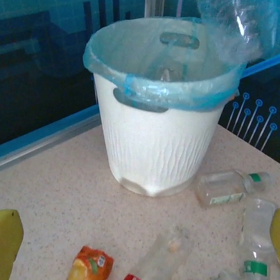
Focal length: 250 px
1. tool tip to the filmy pale-blue bag seen at x=160, y=94, distance please
A rough figure will do. Write numbers in words.
two hundred sixty millimetres
